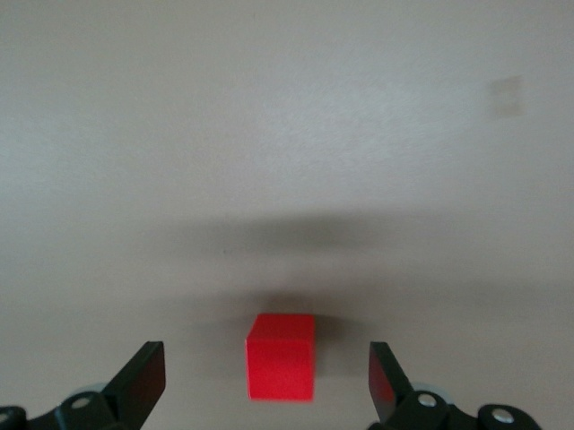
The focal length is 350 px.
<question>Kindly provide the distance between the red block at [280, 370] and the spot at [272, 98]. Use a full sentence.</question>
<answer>From the red block at [280, 370] to the spot at [272, 98] it is 204 millimeters.</answer>
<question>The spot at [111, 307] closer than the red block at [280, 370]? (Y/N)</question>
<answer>N.</answer>
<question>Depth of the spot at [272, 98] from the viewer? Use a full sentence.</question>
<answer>From the lens, the spot at [272, 98] is about 272 millimeters away.</answer>
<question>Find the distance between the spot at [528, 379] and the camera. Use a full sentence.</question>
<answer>Along the camera's viewing axis, the spot at [528, 379] is 277 millimeters out.</answer>
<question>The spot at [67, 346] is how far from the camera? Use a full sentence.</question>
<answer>The picture puts the spot at [67, 346] at a depth of 316 millimeters.</answer>
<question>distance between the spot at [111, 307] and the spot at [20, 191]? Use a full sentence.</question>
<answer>The vector from the spot at [111, 307] to the spot at [20, 191] has a length of 130 millimeters.</answer>
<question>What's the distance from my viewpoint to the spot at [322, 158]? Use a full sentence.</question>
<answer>From the lens, the spot at [322, 158] is about 274 millimeters away.</answer>
